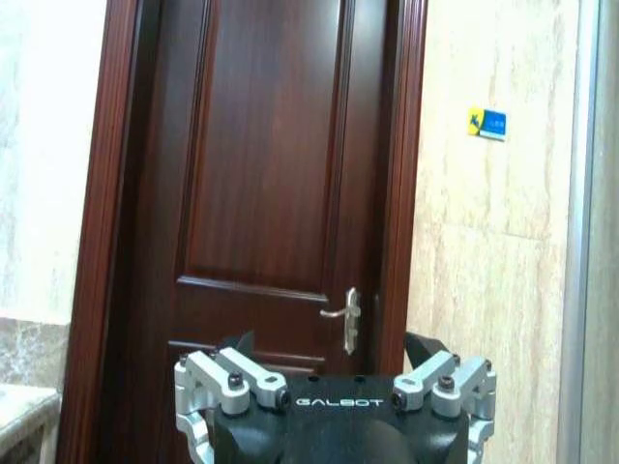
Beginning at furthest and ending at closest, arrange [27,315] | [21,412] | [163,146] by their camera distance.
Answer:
[163,146], [27,315], [21,412]

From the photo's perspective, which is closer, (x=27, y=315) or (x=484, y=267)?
(x=27, y=315)

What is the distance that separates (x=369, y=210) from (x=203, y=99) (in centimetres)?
52.4

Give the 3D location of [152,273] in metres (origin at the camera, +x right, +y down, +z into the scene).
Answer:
(-0.426, 0.082, 0.821)

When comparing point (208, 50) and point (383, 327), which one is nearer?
point (383, 327)

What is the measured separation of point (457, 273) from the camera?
2.772ft

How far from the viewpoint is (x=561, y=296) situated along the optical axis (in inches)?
34.55

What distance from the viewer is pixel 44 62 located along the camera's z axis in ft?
2.41

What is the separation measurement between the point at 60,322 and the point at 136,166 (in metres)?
0.32

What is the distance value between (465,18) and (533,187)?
0.41 meters

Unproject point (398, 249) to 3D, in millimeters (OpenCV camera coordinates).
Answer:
(218, 35, 810)

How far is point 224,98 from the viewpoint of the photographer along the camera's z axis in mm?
879

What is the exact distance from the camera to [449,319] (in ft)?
2.73

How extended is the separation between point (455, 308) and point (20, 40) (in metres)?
1.17

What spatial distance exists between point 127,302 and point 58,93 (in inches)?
15.84

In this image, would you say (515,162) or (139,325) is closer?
(139,325)

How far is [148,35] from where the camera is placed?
801mm

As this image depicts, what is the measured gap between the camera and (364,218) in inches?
36.06

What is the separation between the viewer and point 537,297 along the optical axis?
2.849 feet

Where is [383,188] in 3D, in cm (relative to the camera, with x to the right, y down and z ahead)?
(19.1, -9.1, 87.1)

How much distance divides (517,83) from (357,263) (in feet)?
1.98

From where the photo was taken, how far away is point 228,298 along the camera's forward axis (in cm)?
84.4

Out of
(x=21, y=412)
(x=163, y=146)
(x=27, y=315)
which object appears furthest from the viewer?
(x=163, y=146)
